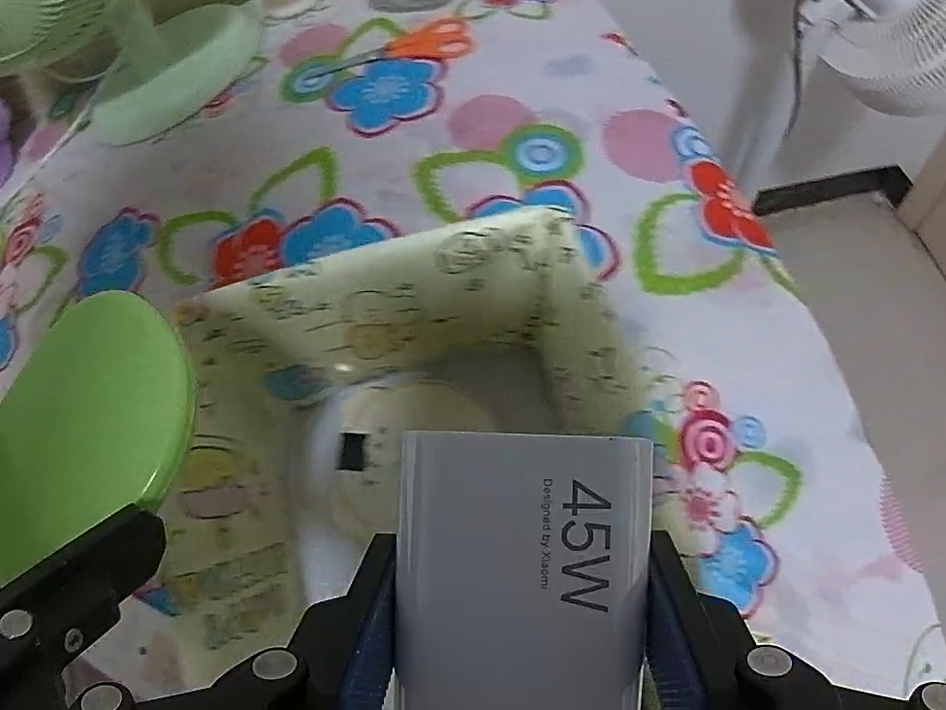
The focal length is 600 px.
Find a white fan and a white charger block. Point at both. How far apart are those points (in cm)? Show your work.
White fan: at (915, 16), depth ≈ 41.6 cm
White charger block: at (522, 537), depth ≈ 9.7 cm
Difference in the image plane ≈ 57.6 cm
Depth difference = 41.6 - 9.7 = 31.9 cm
Straight-line distance = √(difference in the image plane² + depth difference²) = √(57.6² + 31.9²) = 65.8 cm
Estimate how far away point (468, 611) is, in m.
0.093
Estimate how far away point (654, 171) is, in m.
0.329
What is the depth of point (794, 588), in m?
0.242
